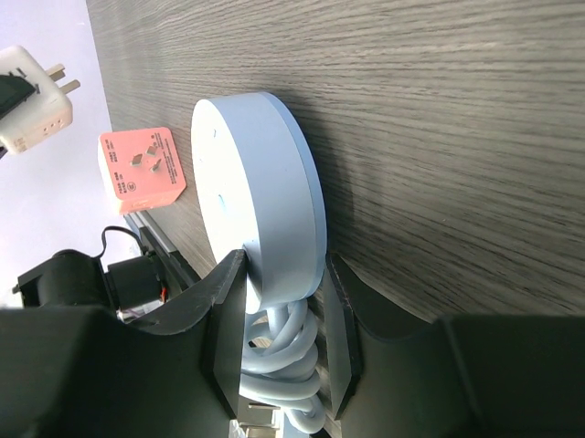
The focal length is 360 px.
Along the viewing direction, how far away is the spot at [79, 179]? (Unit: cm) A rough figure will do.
Approx. 66cm
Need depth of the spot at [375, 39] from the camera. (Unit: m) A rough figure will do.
Approx. 0.11m
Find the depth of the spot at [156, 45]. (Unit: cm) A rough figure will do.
Approx. 30cm
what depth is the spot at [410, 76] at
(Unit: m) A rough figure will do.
Approx. 0.11m
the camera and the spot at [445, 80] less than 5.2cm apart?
No
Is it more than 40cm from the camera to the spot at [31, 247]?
Yes
